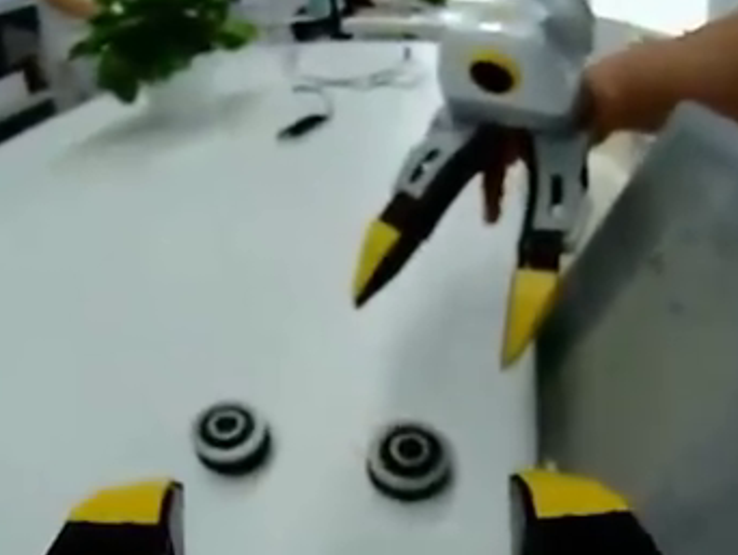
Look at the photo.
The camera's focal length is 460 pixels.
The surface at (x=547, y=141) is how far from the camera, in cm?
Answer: 23.4 centimeters
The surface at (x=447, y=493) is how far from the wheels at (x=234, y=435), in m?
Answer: 0.116 meters
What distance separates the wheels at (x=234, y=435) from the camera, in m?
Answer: 0.225 meters
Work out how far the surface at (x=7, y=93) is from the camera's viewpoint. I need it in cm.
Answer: 176.5 centimeters
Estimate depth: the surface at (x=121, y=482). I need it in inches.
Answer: 8.4 inches
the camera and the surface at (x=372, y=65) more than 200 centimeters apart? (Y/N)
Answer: N
